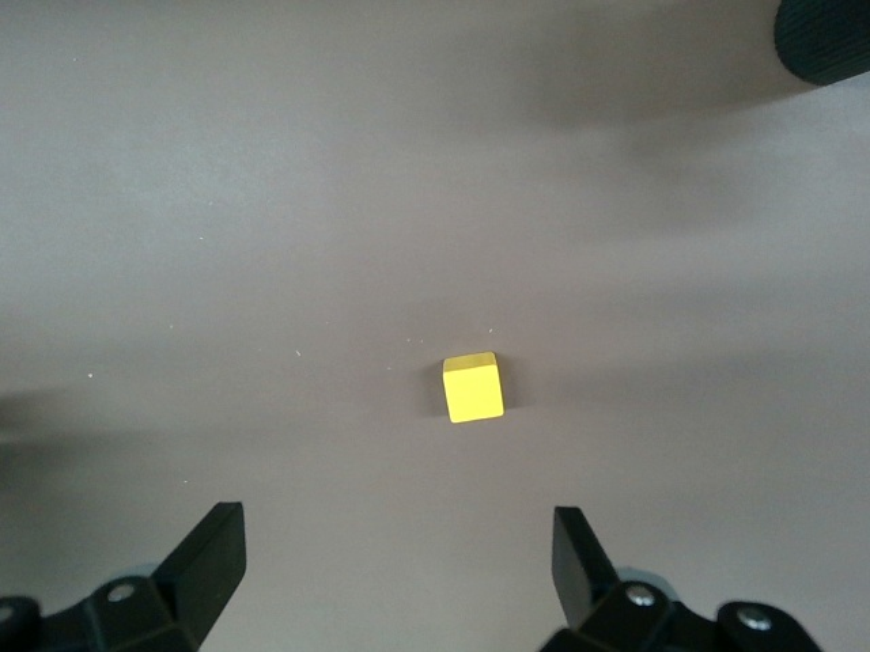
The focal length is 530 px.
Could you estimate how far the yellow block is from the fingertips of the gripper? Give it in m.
Close to 0.309 m.

